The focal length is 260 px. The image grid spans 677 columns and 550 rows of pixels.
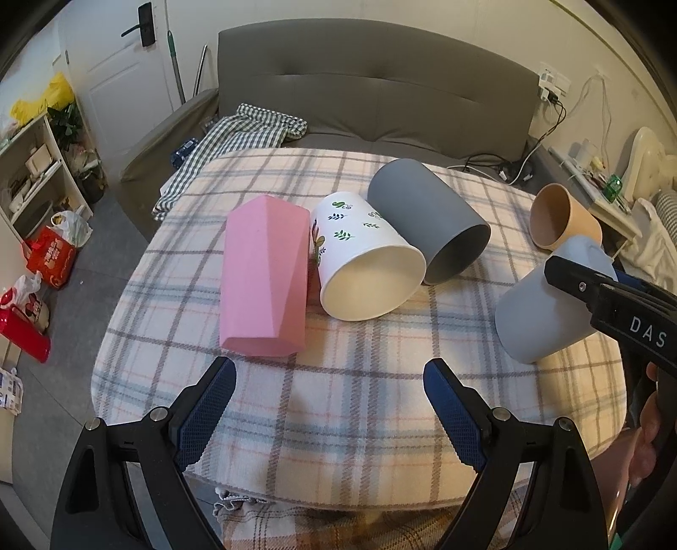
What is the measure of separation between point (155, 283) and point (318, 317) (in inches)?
6.11

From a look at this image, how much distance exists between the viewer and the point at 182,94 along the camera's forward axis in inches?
27.22

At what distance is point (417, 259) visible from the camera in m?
0.157

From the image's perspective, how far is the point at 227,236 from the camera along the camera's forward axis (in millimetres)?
167

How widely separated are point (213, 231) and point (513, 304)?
10.93 inches

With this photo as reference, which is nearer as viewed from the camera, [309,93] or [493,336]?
[493,336]

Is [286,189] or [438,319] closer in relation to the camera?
[438,319]

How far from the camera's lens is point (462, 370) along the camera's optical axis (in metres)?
0.170

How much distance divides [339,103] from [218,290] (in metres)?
0.810

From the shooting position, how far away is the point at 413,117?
27.34 inches

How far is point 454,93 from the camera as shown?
1.940 feet

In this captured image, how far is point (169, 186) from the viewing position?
1.878ft

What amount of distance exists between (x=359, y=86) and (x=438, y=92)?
261 mm

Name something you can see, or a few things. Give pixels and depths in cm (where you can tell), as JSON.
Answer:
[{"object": "table", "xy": [338, 406], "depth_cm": 15.6}, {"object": "tan cup", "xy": [562, 220]}, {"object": "white leaf-print cup", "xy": [363, 266]}, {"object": "pink faceted cup", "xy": [265, 275], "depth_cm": 14.3}, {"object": "dark grey cup", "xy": [427, 220], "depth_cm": 17.2}]

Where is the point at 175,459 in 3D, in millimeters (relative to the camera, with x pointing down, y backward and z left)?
(48, -53, 44)

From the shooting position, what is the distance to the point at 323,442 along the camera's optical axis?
14.3cm

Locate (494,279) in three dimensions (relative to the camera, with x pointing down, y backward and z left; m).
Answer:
(-0.011, -0.219, -0.162)

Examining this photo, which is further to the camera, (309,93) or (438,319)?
(309,93)
